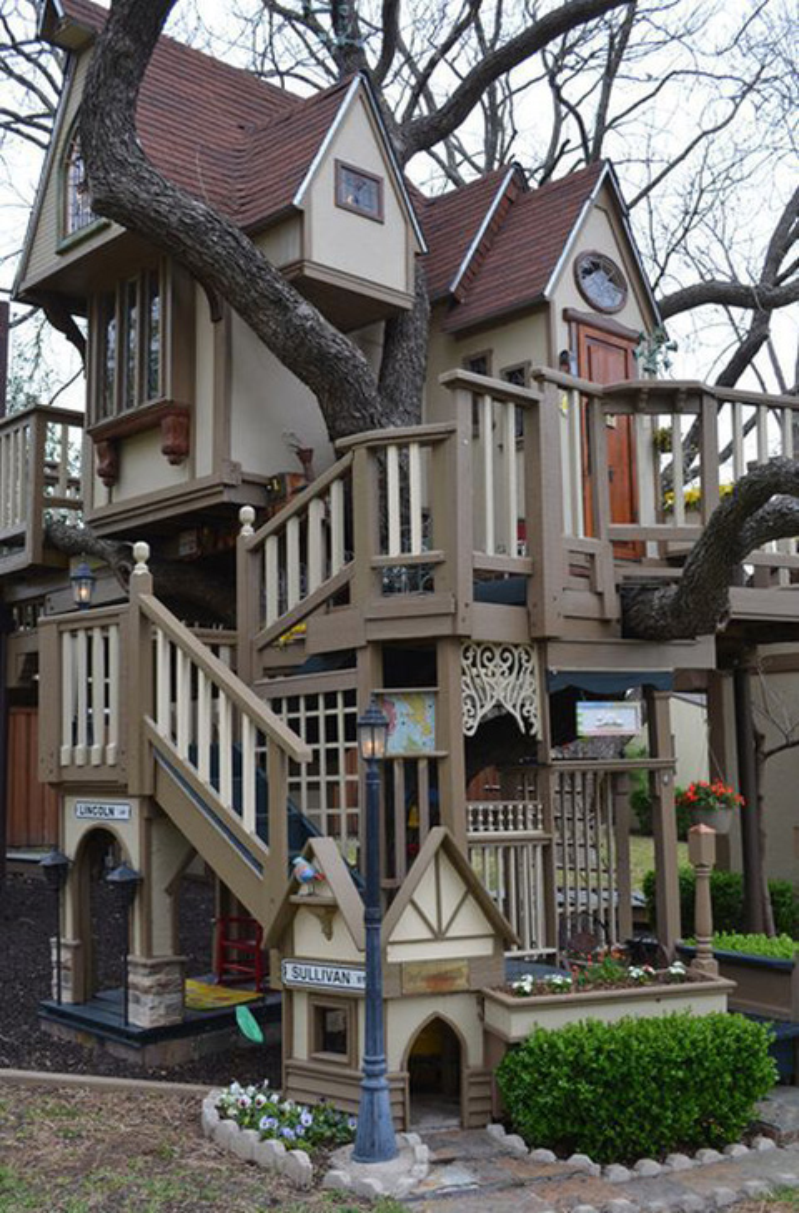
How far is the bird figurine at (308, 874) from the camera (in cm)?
658.6
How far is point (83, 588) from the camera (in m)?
9.477
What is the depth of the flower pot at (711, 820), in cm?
1025.8
